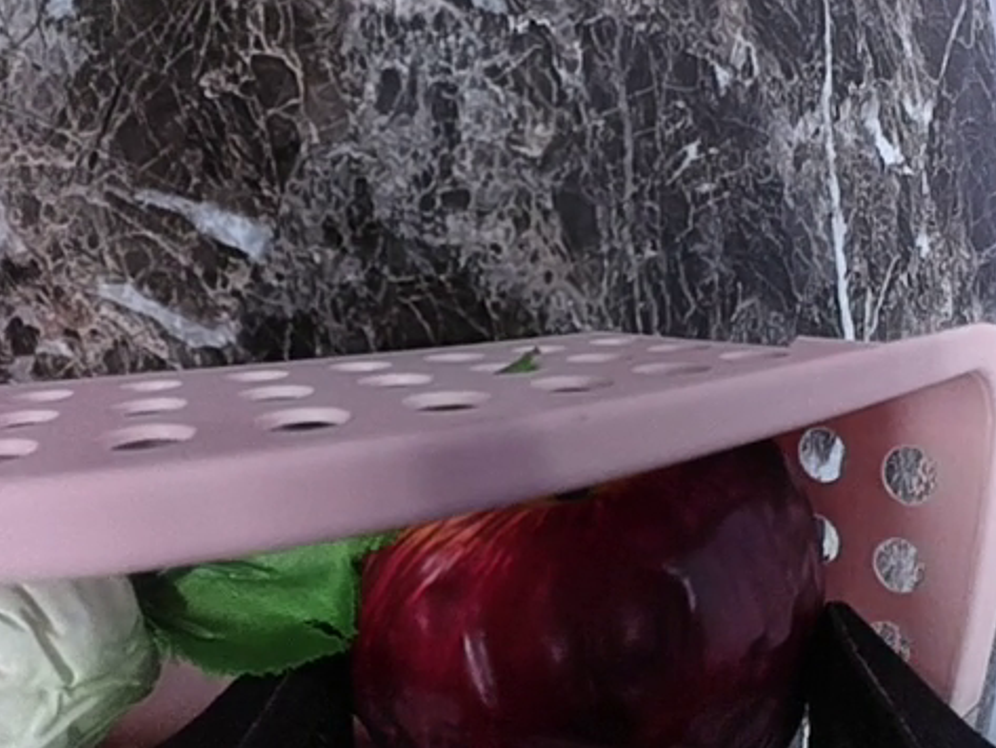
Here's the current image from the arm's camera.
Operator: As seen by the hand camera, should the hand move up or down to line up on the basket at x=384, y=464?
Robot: Shift up, then it points at the basket.
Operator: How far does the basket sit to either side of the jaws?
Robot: 0.5 inches left to line up with the basket.
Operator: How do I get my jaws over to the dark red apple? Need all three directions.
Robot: Travel 0.1 inches right, 1.1 inches up and 0.7 inches back.
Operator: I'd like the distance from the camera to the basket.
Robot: I'd say 1.6 inches.
